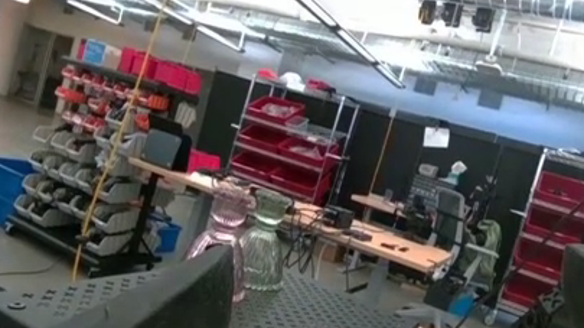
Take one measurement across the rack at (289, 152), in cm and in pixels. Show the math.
Actual span ≈ 108.3 cm
Edge pixels: (235, 127), (343, 153)
Span in pixels = √((343 − 235)² + (153 − 127)²) = 111 px
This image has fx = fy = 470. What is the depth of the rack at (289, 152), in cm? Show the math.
Depth = focal length × actual span ÷ span in pixels = 470 × 108.3 ÷ 111 = 458.6 cm
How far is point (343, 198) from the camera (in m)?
4.52
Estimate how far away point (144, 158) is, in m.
2.54
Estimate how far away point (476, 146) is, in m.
4.29
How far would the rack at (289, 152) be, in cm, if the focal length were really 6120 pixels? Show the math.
Depth = focal length × actual span ÷ span in pixels = 6120 × 108.3 ÷ 111 = 5971.1 cm
